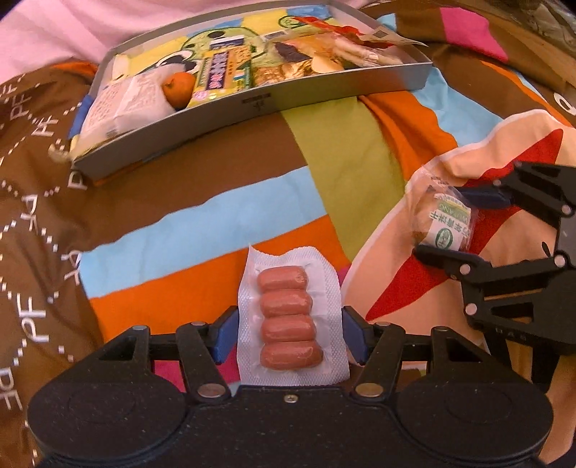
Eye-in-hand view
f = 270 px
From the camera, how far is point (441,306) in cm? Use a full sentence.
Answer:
Seen from the camera, point (441,306) lies at a depth of 15.8 centimeters.
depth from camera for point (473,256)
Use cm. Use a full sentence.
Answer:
Point (473,256) has a depth from the camera of 13.6 centimeters.
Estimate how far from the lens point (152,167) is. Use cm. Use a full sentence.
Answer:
From where the picture was taken, point (152,167) is about 20.3 centimeters away.
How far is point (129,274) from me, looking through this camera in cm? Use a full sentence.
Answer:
Point (129,274) has a depth from the camera of 16.4 centimeters.
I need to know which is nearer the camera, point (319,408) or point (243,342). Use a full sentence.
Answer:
Between point (319,408) and point (243,342), the one that comes first in depth is point (319,408).
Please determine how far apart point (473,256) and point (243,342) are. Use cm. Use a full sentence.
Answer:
The direct distance between point (473,256) and point (243,342) works out to 14.4 centimeters.
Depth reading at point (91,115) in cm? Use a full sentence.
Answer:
The camera's distance to point (91,115) comes out to 16.5 centimeters.
